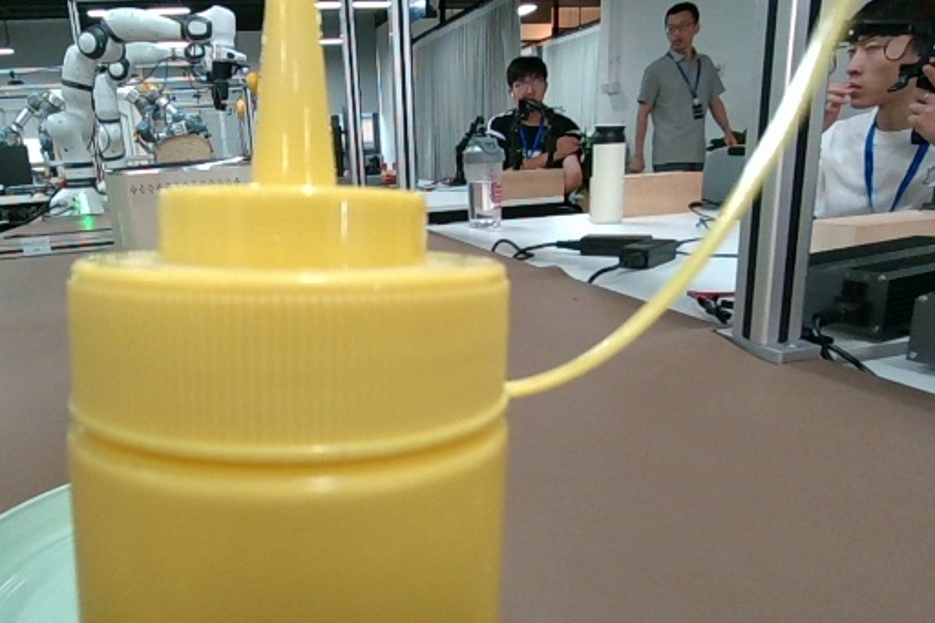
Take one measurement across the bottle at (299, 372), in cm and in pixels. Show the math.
Physical span ≈ 5.8 cm
Edges: (72, 372), (506, 372)
Span in the image = 506 − 72 = 434 px
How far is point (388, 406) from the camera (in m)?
0.09
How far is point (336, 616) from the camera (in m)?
0.09
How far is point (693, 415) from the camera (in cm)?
46.8
